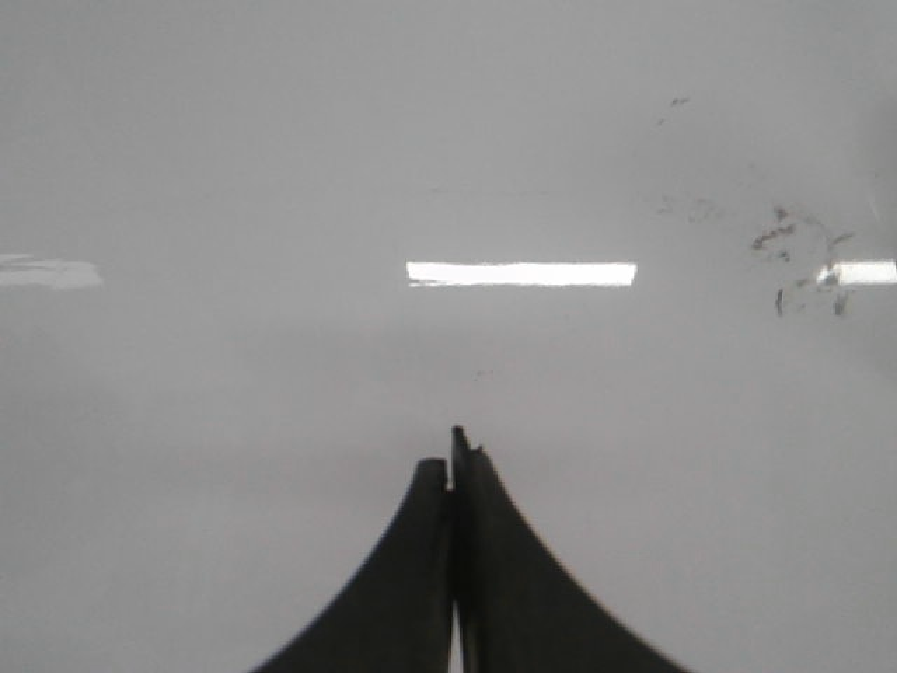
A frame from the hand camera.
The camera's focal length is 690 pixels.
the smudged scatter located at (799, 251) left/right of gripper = right
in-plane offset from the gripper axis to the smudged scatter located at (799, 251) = right: 0.180 meters, down: 0.023 meters
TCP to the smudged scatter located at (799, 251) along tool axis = 0.255 meters
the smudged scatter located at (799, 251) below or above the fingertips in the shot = above
